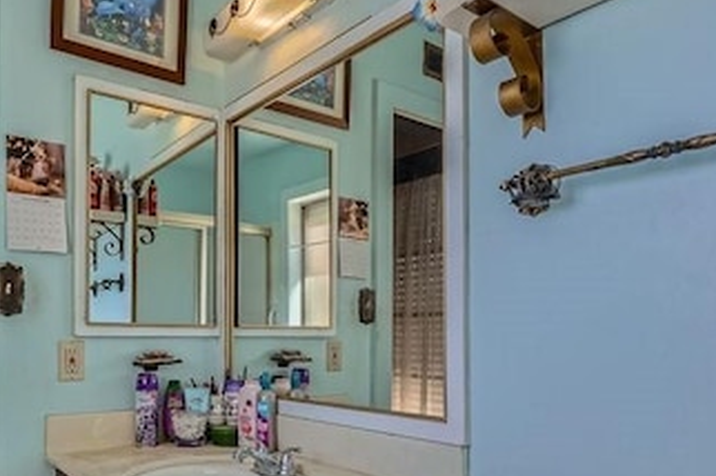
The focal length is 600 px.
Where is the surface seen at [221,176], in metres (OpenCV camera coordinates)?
(-0.47, -0.20, 2.02)

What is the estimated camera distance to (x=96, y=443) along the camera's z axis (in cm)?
158

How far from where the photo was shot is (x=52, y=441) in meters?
1.50

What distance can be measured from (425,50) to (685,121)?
57 cm

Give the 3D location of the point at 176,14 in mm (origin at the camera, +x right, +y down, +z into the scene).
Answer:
(-585, -692, 1945)

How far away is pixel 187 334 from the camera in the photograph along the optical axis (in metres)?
1.86

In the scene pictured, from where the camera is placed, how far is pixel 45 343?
153 cm

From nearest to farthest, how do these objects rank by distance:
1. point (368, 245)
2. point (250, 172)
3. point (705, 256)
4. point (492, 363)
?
1. point (705, 256)
2. point (492, 363)
3. point (368, 245)
4. point (250, 172)

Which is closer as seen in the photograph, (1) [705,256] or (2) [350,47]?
(1) [705,256]

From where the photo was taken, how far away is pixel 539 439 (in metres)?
1.12

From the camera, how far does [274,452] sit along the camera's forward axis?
152 cm

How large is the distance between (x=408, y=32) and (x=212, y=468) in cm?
115

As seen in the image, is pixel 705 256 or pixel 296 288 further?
pixel 296 288

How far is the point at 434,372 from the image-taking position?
1.29m

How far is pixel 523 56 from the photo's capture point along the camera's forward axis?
46.0 inches

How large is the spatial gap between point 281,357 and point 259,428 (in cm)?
23

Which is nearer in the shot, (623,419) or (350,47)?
(623,419)

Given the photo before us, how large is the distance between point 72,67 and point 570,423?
1.56 metres

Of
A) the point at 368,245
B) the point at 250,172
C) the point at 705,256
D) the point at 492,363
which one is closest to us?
the point at 705,256

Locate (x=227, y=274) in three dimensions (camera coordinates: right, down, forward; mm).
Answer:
(-442, 127, 1963)

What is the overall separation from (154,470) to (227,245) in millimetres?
809

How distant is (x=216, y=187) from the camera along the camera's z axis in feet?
6.63

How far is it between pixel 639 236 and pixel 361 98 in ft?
2.57
